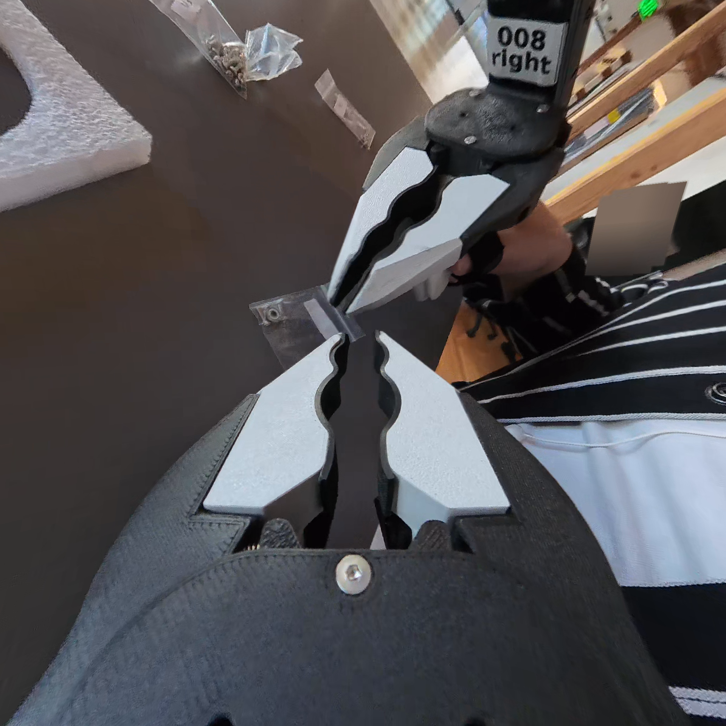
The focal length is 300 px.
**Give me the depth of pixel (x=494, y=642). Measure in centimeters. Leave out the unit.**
4.3

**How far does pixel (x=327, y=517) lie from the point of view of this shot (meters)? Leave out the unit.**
0.144

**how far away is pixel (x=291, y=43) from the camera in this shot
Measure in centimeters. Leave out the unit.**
21.2

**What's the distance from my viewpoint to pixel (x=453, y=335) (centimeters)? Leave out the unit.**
249.0

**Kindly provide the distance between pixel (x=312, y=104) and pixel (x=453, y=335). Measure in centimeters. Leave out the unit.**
237.8

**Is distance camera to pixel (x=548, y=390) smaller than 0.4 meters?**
Yes.

